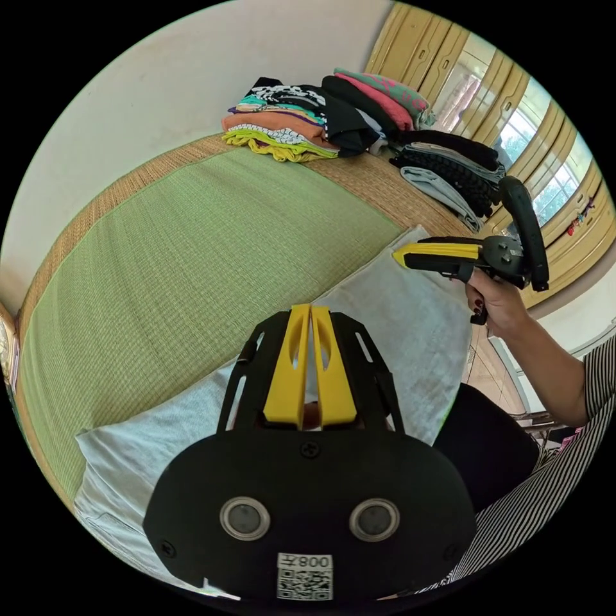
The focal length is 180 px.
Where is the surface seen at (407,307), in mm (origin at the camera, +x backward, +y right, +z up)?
(-295, 174, 10)

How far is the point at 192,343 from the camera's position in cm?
22.3

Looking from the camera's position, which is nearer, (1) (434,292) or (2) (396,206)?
(1) (434,292)

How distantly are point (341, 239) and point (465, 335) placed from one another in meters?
0.327

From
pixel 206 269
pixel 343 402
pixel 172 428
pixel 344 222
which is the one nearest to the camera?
pixel 343 402

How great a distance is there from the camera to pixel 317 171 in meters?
0.438

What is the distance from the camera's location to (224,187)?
13.49 inches

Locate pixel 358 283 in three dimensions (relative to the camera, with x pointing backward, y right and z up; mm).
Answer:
(-298, 83, 51)

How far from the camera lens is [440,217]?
1.598 feet

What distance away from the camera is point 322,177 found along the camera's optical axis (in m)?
0.425

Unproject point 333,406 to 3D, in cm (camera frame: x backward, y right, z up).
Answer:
(-6.5, 1.0, -3.6)

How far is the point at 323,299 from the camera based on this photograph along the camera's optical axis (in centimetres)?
27.0

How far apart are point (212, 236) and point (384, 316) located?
338mm

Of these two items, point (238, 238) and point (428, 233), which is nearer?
point (238, 238)

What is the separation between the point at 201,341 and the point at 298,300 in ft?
0.510

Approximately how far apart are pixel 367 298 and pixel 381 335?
0.218 feet

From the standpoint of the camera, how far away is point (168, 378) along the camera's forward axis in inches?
7.81

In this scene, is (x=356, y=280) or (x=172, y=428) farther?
(x=356, y=280)

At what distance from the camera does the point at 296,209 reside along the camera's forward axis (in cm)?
35.0

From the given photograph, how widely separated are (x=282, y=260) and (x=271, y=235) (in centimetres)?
6.2

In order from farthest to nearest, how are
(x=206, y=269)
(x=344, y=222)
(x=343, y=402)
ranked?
(x=344, y=222), (x=206, y=269), (x=343, y=402)

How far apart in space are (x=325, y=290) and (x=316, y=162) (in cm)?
48.5

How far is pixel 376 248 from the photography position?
34.9 centimetres
